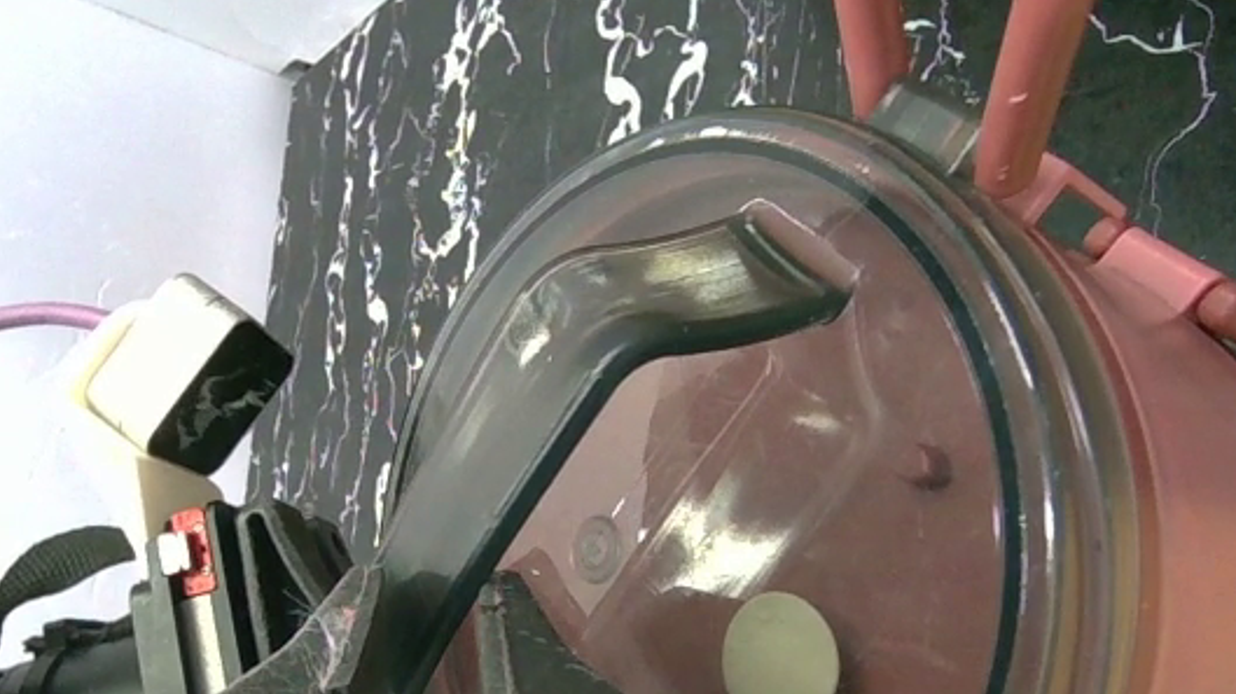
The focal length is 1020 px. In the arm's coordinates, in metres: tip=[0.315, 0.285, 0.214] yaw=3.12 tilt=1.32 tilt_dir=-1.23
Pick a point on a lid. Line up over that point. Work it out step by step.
Lid: at (797, 545)
Spot straight below the gripper: (608, 612)
Error right in the picture ≈ 0.031 m
Error up in the picture ≈ 0.008 m
Picture right, in the arm's axes = (cos(yaw), sin(yaw)) = (cos(3.12), sin(3.12)) = (-1.000, 0.022)
Picture up, in the arm's axes = (-sin(yaw), cos(yaw)) = (-0.022, -1.000)
Move = error right × picture right + error up × picture up = 0.031 × (-1.000, 0.022) + 0.008 × (-0.022, -1.000) = (-0.031, -0.007) m
Goal = tip + move = (0.315, 0.285) + (-0.031, -0.007) = (0.284, 0.278) m
Length of the move = √((-0.031)² + (-0.007)²) = 0.032 m
Already lined up (within 0.02 m)? 0.032 ≥ 0.02, so no
